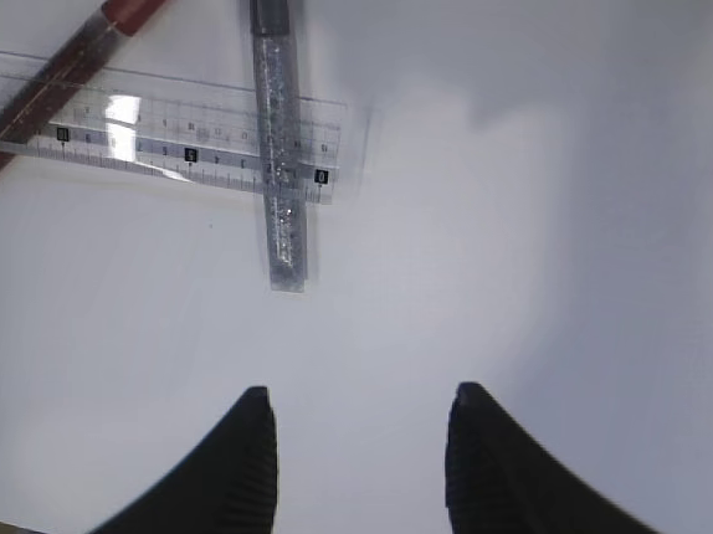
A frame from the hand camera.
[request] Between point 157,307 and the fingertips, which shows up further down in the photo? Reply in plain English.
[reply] The fingertips are further down in the photo.
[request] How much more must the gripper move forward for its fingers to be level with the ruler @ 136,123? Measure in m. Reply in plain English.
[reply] Along the tool axis, the ruler @ 136,123 sits beyond the tool tip by 0.136m.
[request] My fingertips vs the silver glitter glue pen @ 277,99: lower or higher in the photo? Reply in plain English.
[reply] In the photo, the fingertips appear lower than the silver glitter glue pen @ 277,99.
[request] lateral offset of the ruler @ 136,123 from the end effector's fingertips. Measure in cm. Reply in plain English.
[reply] Laterally, the ruler @ 136,123 lies away from the gripper tips by 8.1cm left.
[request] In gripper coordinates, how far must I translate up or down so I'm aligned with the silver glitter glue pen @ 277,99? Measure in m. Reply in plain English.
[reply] The up/down offset of the silver glitter glue pen @ 277,99 from the tool axis, in the gripper frame, is 0.039m up.
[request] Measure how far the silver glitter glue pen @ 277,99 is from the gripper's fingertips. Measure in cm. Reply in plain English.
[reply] The silver glitter glue pen @ 277,99 lies roughly 13.7cm from the fingertips.
